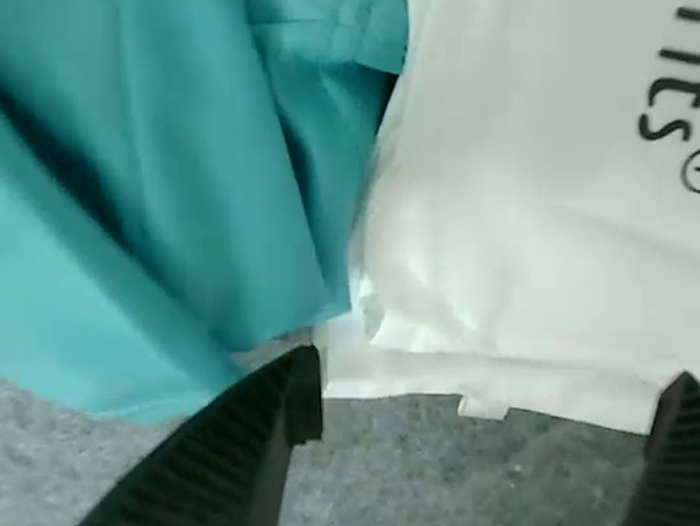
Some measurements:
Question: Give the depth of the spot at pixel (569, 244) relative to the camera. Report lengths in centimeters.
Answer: 15.2 cm, roughly.

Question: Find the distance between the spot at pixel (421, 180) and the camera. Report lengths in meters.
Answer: About 0.142 m.

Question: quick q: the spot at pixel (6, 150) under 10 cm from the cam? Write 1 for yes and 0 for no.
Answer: 1

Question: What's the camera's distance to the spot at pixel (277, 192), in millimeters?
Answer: Estimated at 118 mm.

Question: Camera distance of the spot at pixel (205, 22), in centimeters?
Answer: I'd estimate 10.7 cm.

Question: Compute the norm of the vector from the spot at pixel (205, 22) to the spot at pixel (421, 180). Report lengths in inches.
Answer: Around 2.3 in.

